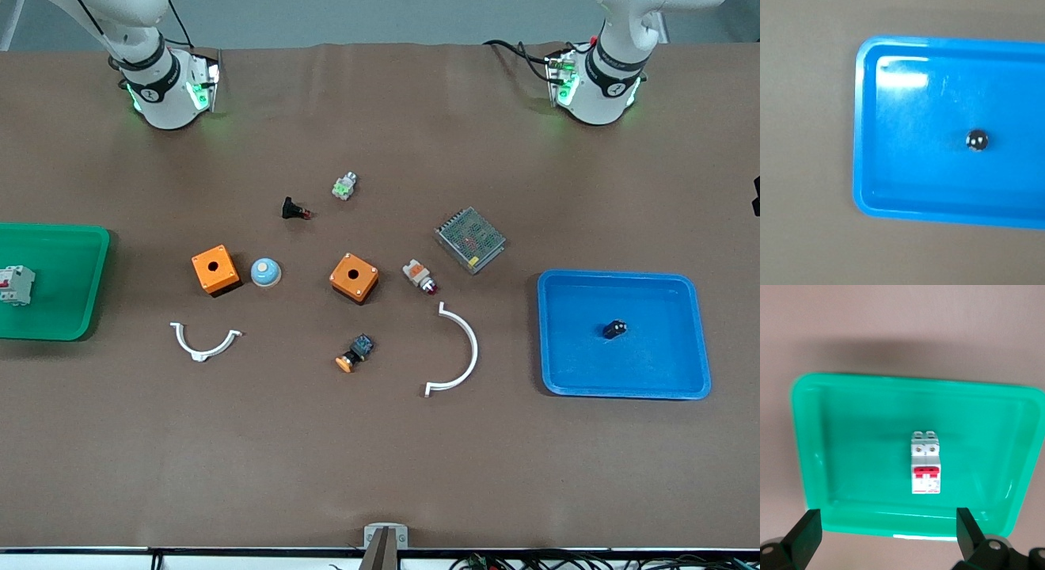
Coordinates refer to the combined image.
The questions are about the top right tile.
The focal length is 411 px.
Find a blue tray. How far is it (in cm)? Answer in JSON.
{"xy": [913, 194], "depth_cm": 63.7}
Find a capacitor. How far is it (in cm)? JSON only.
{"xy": [975, 138], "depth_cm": 57.1}
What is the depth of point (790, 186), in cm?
64.8
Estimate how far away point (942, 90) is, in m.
0.61
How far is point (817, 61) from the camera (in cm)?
61.4
